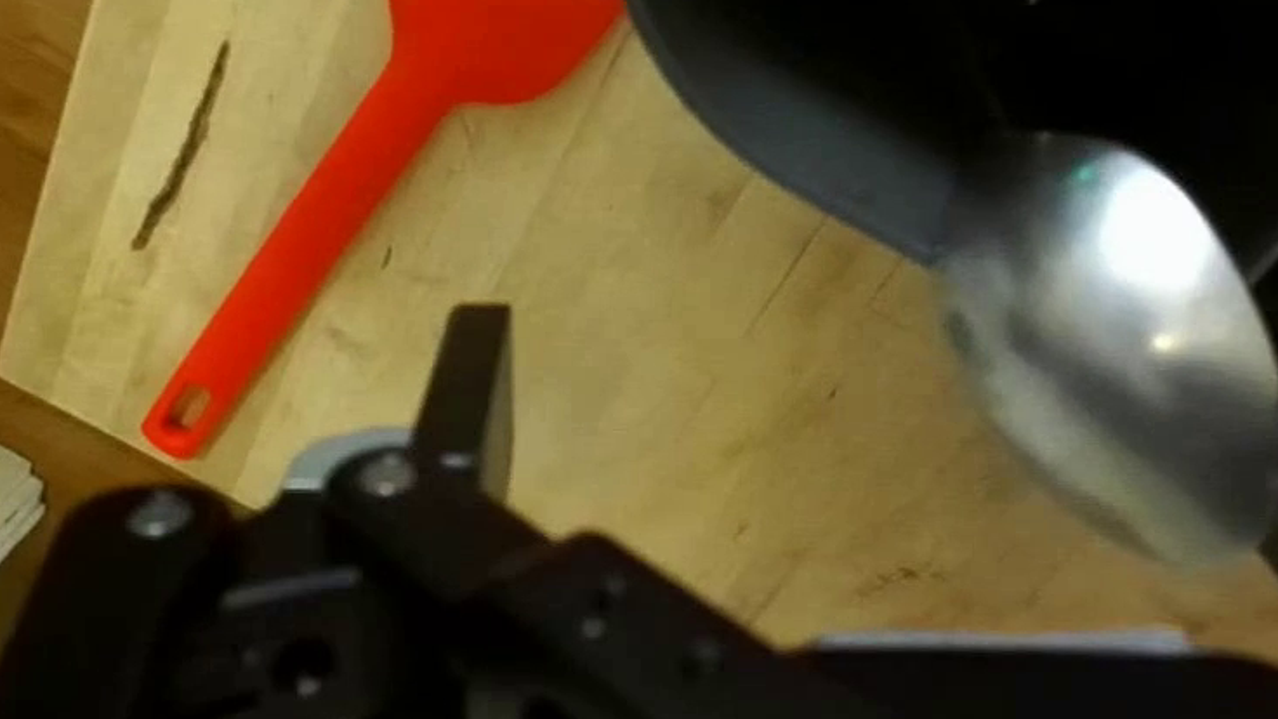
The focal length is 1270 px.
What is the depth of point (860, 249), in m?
0.34
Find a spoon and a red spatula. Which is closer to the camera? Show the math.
Spoon: pixel (1105, 323), depth ≈ 15.1 cm
Red spatula: pixel (502, 7), depth ≈ 32.7 cm
Comparison: 15.1 < 32.7
Answer: spoon
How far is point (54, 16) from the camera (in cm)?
143.0
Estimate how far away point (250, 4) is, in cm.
34.8
